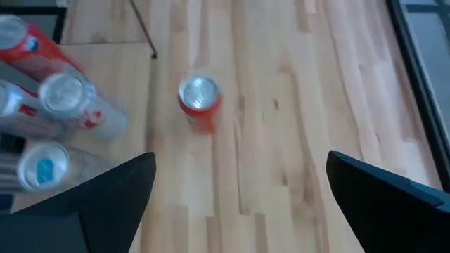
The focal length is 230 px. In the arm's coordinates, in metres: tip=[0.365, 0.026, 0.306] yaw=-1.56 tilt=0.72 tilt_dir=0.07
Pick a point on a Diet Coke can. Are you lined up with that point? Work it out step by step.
Diet Coke can: at (74, 101)
Spot straight below the gripper: (236, 199)
Error right in the image: about -0.198 m
Error up in the image: about 0.104 m
Image right, in the arm's axes = (cos(yaw), sin(yaw)) = (cos(-1.56), sin(-1.56)) = (0.011, -1.000)
Image up, in the arm's axes = (-sin(yaw), cos(yaw)) = (1.000, 0.011)
Move = error right * image right + error up * image up = -0.198 * (0.011, -1.000) + 0.104 * (1.000, 0.011) = (0.102, 0.199) m
Target = tip + move = (0.365, 0.026) + (0.102, 0.199) = (0.467, 0.225) m
Distance to move = sqrt(0.102^2 + 0.199^2) = 0.224 m
Lined up (within 0.02 m)? 0.224 >= 0.02, so no
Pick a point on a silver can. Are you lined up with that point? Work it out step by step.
Silver can: at (57, 166)
Spot straight below the gripper: (236, 199)
Error right in the image: about -0.194 m
Error up in the image: about 0.023 m
Image right, in the arm's axes = (cos(yaw), sin(yaw)) = (cos(-1.56), sin(-1.56)) = (0.011, -1.000)
Image up, in the arm's axes = (-sin(yaw), cos(yaw)) = (1.000, 0.011)
Move = error right * image right + error up * image up = -0.194 * (0.011, -1.000) + 0.023 * (1.000, 0.011) = (0.021, 0.194) m
Target = tip + move = (0.365, 0.026) + (0.021, 0.194) = (0.386, 0.220) m
Distance to move = sqrt(0.021^2 + 0.194^2) = 0.195 m
Lined up (within 0.02 m)? 0.195 >= 0.02, so no
